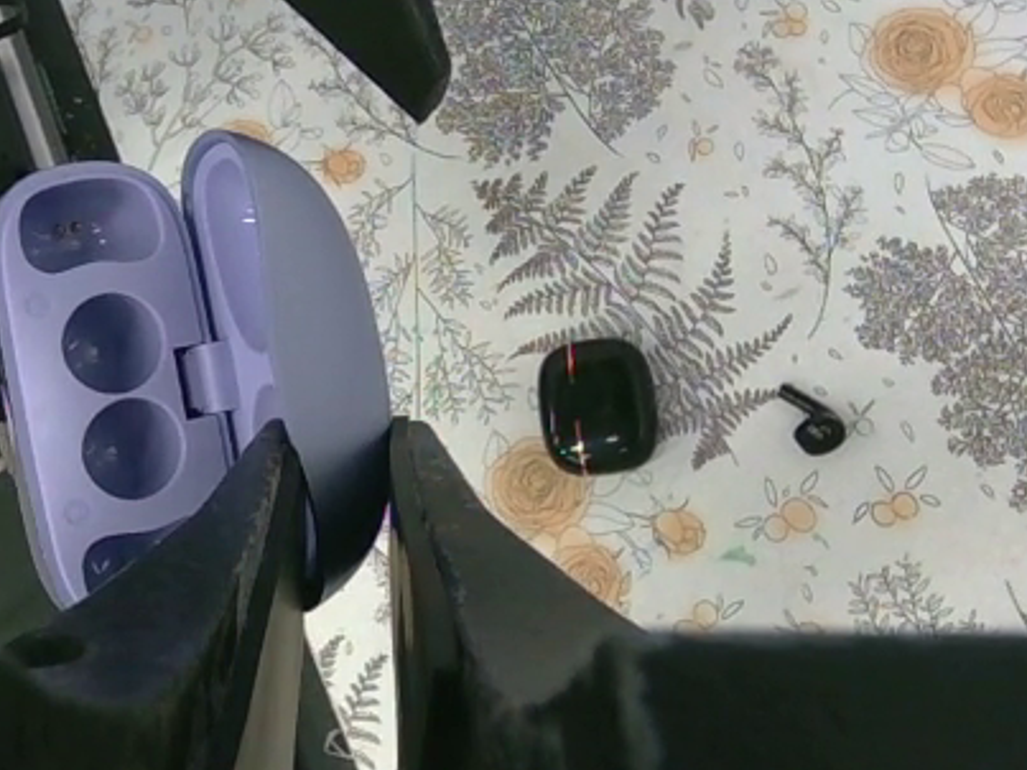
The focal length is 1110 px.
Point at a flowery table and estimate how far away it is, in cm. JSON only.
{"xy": [921, 192], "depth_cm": 43.3}
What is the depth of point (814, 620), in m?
0.40
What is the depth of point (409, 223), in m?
0.50
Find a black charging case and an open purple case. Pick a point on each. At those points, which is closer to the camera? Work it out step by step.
Black charging case: at (595, 409), depth ≈ 42.6 cm
Open purple case: at (105, 373), depth ≈ 14.5 cm
Compare the depths: 14.5 < 42.6
Answer: open purple case
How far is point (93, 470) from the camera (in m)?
0.14
